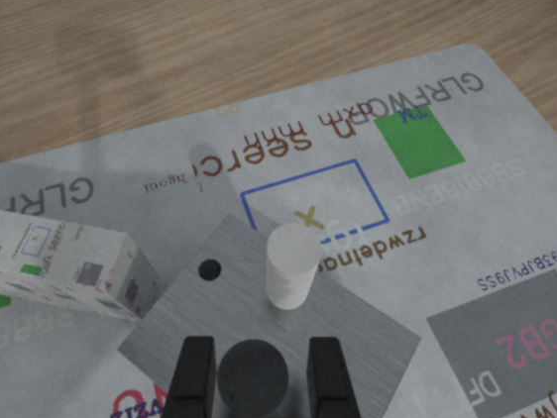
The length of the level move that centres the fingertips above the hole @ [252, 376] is 0.5 centimeters.
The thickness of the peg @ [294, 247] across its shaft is 2.1 centimeters.
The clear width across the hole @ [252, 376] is 3.3 centimeters.
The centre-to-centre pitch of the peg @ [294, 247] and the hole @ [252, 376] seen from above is 4.4 centimeters.
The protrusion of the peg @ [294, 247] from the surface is 5.5 centimeters.
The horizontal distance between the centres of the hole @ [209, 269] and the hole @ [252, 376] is 5.5 centimeters.
